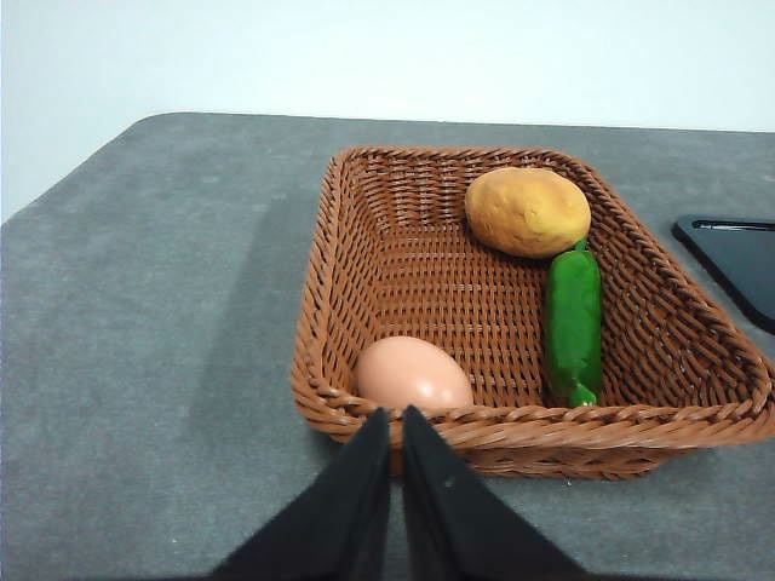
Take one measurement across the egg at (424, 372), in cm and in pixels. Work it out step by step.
Real size ≈ 4.9 cm
Edges: (355, 371), (465, 374)
Apparent size = √((465 - 355)² + (374 - 371)²) = 110 px
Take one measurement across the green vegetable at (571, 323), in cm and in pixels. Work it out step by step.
Real size ≈ 2.9 cm
Edges: (544, 324), (601, 323)
Apparent size = √((601 - 544)² + (324 - 323)²) = 57 px
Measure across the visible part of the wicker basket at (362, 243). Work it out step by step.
Real size ≈ 19.4 cm
Edges: (302, 305), (729, 319)
Apparent size = √((729 - 302)² + (319 - 305)²) = 427 px
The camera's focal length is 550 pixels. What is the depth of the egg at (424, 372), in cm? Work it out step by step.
Distance from the camera = focal length × real size / apparent size = 550 × 4.9 / 110 = 24.5 cm
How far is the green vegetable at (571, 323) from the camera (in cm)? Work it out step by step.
Distance from the camera = focal length × real size / apparent size = 550 × 2.9 / 57 = 28.0 cm
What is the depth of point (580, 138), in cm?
67.7
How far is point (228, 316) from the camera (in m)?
0.347
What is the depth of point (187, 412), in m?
0.279
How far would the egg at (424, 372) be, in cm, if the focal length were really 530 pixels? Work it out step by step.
Distance from the camera = focal length × real size / apparent size = 530 × 4.9 / 110 = 23.6 cm
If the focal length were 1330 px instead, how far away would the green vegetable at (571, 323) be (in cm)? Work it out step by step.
Distance from the camera = focal length × real size / apparent size = 1330 × 2.9 / 57 = 67.7 cm
